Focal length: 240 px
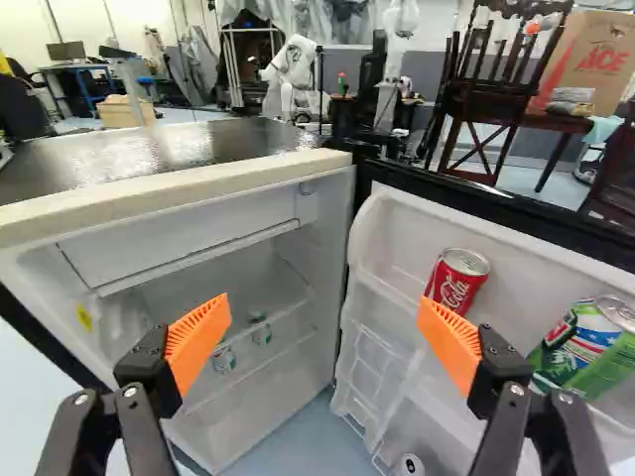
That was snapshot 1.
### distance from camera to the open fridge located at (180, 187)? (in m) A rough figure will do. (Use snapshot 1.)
0.25

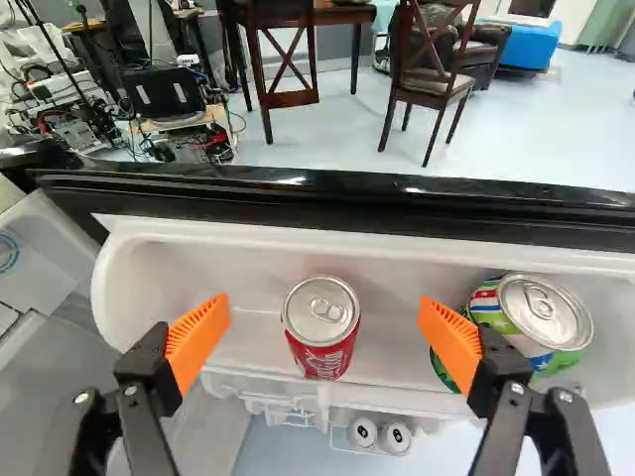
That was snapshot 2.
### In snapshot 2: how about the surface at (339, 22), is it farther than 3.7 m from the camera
no

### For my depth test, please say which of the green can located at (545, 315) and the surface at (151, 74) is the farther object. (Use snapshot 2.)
surface at (151, 74)

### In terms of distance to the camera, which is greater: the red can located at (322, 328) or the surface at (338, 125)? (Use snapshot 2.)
surface at (338, 125)

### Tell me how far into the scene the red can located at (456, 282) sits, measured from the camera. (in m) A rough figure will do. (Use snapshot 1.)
0.27

